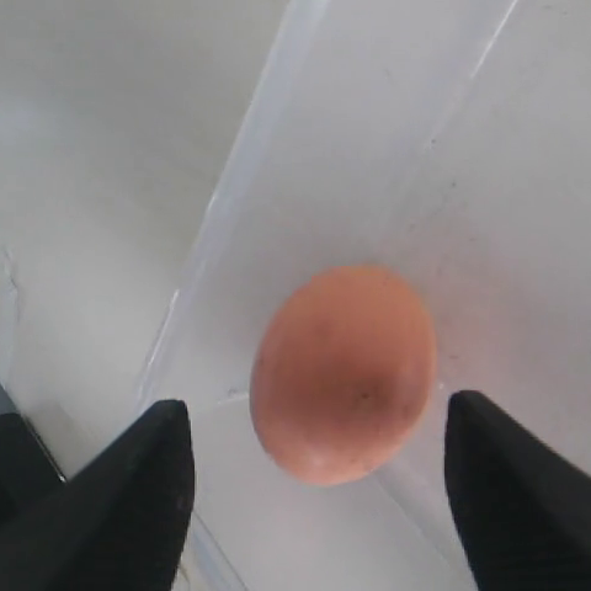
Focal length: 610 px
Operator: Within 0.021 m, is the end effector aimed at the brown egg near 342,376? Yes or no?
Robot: Yes
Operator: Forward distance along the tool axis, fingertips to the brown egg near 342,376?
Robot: 1.1 cm
